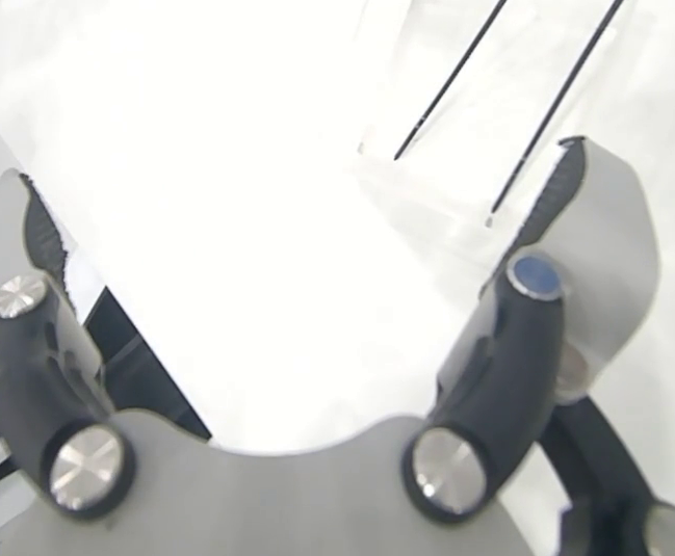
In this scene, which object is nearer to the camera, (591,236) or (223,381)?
(591,236)

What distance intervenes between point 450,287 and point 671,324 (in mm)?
78

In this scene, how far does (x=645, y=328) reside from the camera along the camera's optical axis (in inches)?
7.93

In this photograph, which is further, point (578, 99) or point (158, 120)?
point (158, 120)

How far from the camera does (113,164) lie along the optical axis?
313mm

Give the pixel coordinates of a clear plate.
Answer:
(403,9)

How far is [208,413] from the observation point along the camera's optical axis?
0.308 meters

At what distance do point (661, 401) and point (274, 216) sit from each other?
0.180m

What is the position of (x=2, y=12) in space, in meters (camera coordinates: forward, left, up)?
(0.351, 0.307, 0.240)

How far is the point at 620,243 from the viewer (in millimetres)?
81

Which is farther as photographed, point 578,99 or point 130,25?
point 130,25

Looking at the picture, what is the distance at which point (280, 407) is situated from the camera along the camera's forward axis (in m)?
0.284

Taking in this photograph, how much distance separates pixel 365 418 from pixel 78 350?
0.644 ft

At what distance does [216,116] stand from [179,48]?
58 millimetres

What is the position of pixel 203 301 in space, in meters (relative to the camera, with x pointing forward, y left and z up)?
(0.296, 0.081, -0.011)

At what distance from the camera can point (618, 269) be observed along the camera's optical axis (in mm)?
79

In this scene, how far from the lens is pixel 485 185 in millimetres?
212

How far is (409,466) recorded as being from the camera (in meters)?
0.065
